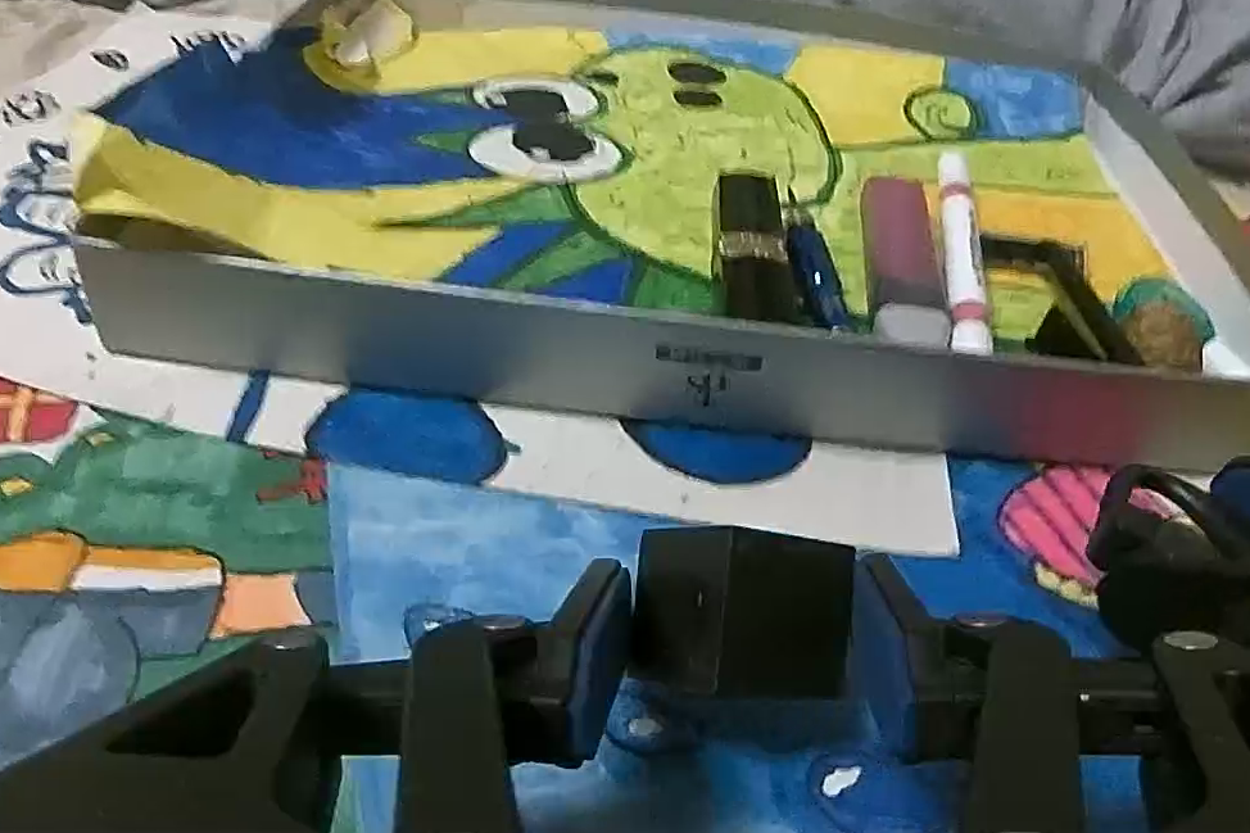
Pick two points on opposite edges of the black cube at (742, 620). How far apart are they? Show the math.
True size ≈ 2.5 cm
Edge pixels: (737, 697), (748, 531)
Size in the image = sqrt((748 - 737)^2 + (697 - 531)^2) = 166 px
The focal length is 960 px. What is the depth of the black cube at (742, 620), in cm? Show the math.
Depth = focal length * true size / size in the image = 960 * 2.5 / 166 = 14.5 cm
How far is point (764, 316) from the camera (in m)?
0.244
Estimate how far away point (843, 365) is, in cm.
21.9
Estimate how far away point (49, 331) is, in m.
0.221
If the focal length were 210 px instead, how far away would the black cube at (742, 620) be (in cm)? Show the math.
Depth = focal length * true size / size in the image = 210 * 2.5 / 166 = 3.2 cm
